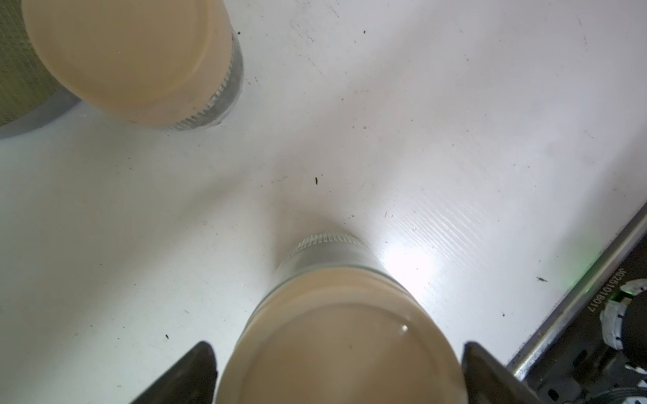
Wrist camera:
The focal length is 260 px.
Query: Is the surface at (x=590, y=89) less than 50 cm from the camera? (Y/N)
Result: Y
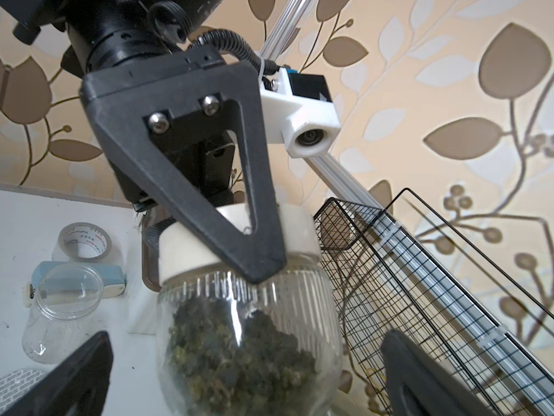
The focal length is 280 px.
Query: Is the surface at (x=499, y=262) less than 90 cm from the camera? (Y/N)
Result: Y
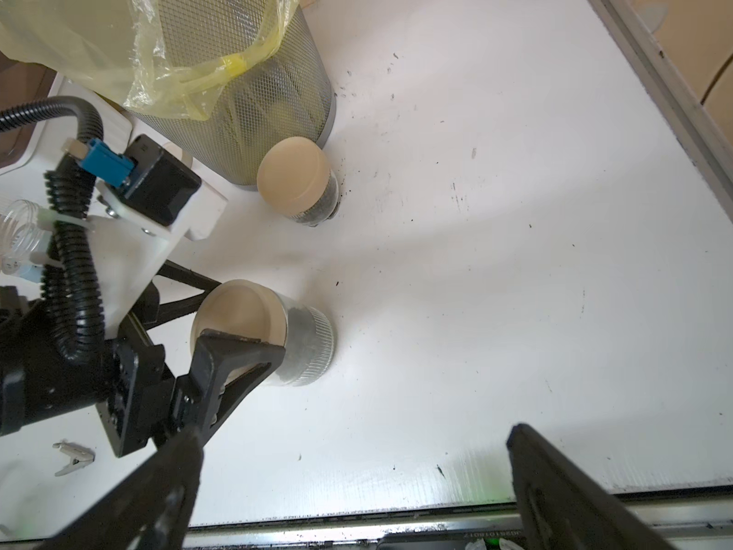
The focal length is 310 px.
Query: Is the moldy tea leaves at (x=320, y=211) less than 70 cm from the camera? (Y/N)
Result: Y
